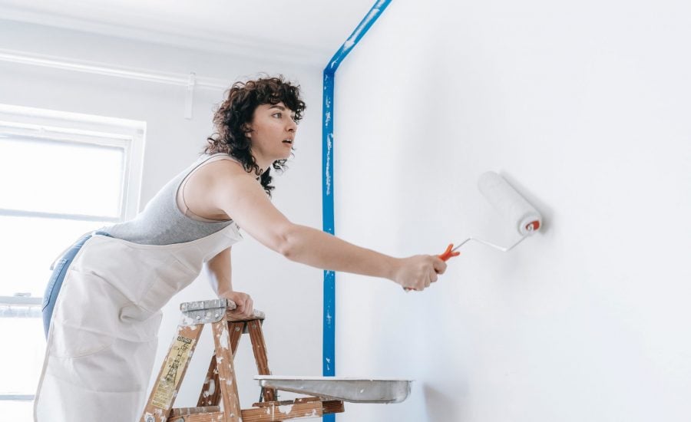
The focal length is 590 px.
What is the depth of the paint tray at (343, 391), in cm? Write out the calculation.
Edges: (259, 386), (411, 392)
Actual span ≈ 31.6 cm
Span in the image = √((411 − 259)² + (392 − 386)²) = 152 px
Distance = focal length × actual span ÷ span in the image = 590 × 31.6 ÷ 152 = 122.7 cm
